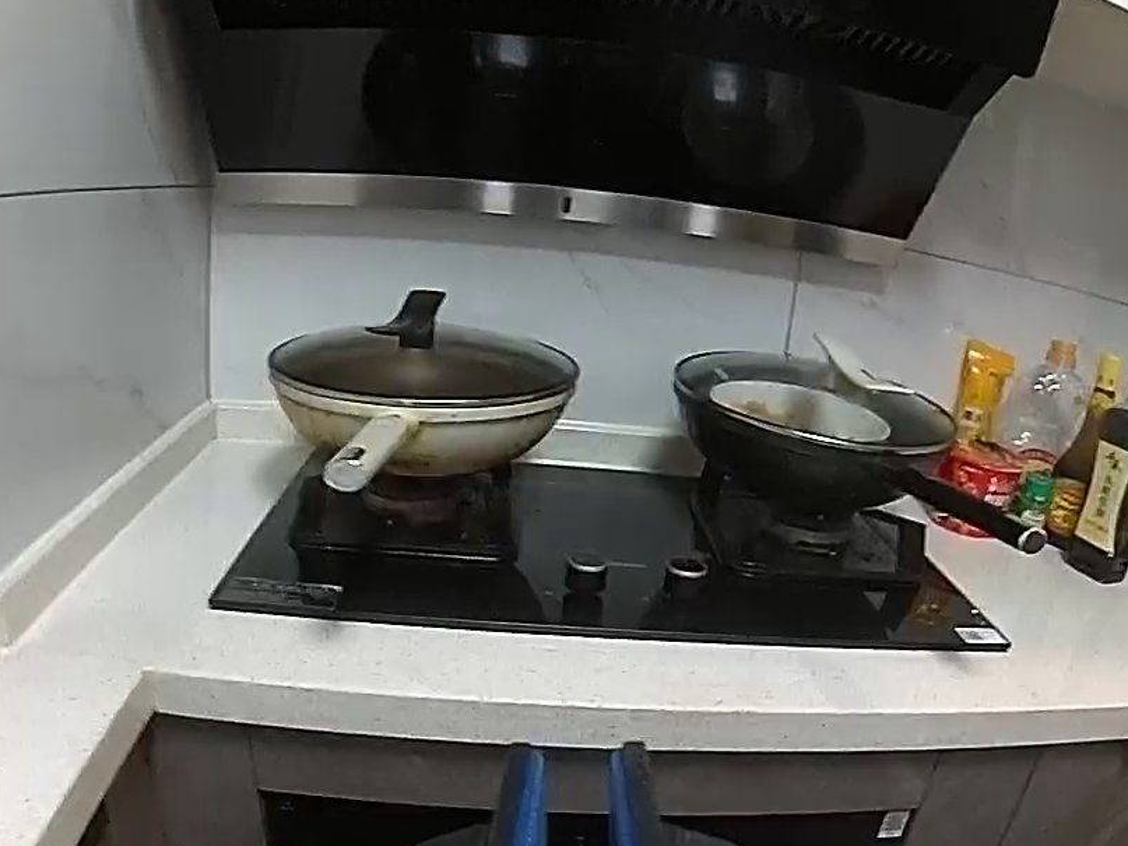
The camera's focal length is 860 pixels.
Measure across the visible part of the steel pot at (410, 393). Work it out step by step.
Real size ~ 17.3 cm
Opposite edges: (399, 312), (464, 475)
Size in the image = sqrt((464 - 399)**2 + (475 - 312)**2) = 175 px
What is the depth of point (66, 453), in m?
0.70
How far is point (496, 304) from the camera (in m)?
1.10
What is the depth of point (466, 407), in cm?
76.3
